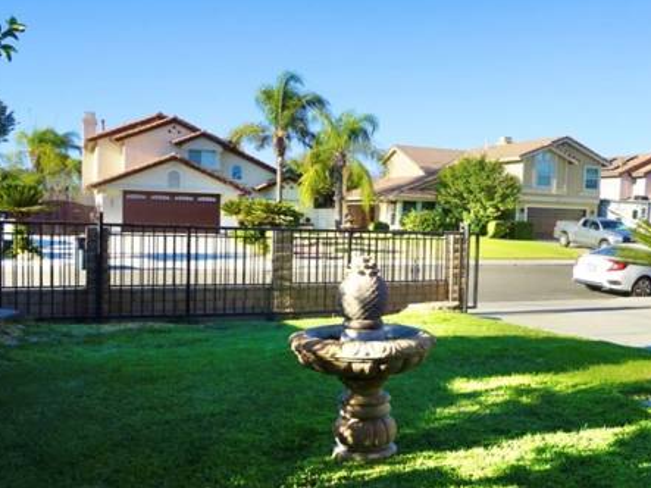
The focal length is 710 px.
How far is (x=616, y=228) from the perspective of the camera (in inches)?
1367

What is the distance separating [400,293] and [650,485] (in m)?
9.67

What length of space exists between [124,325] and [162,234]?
195cm

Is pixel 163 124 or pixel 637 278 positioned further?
pixel 163 124

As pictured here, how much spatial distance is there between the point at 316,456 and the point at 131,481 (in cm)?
117

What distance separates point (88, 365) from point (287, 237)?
210 inches

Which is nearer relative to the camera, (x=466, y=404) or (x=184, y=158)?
(x=466, y=404)

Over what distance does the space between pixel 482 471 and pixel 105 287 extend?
8.36 metres

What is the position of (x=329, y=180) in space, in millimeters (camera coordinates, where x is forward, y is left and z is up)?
(40955, -317, 3667)

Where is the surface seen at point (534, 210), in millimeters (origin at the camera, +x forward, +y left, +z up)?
(44897, -13554, 2155)

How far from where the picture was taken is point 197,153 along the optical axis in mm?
40487

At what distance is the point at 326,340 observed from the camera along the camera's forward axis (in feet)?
15.0

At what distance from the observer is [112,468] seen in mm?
4419

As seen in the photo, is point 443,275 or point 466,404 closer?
point 466,404

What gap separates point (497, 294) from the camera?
1797 centimetres

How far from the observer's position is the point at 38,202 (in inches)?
1059

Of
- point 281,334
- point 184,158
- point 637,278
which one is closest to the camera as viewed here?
point 281,334

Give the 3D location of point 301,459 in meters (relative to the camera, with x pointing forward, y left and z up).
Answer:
(4.60, 0.15, -1.41)

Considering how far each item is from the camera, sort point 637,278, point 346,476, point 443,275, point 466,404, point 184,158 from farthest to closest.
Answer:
point 184,158, point 637,278, point 443,275, point 466,404, point 346,476

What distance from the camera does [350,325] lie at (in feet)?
15.3

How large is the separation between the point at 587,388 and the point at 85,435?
14.3 feet

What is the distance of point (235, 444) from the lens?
15.9 feet

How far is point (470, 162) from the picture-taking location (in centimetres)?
3926
